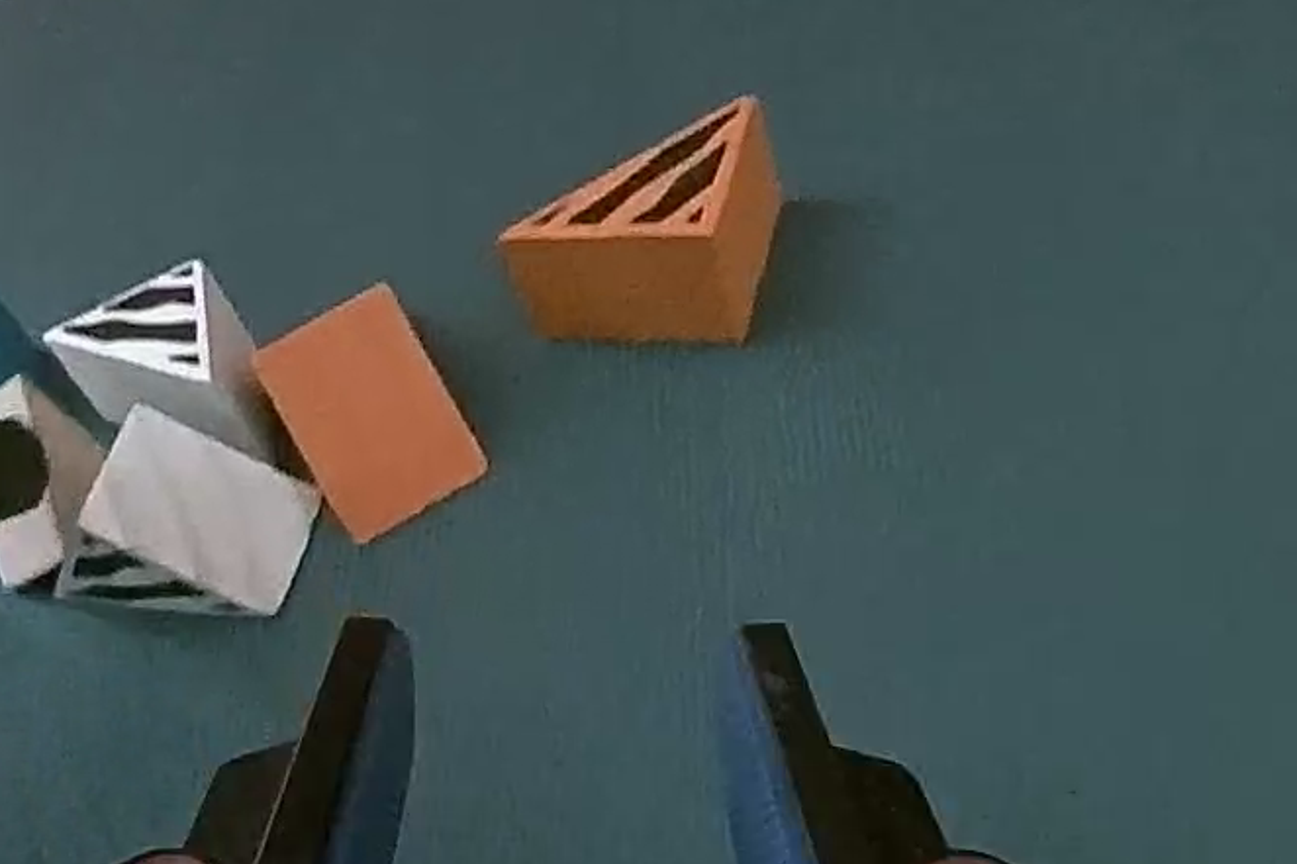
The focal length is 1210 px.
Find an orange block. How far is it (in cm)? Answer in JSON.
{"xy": [653, 253], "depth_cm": 21.6}
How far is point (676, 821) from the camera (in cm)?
16.5
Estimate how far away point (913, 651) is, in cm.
17.3
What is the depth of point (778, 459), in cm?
20.6
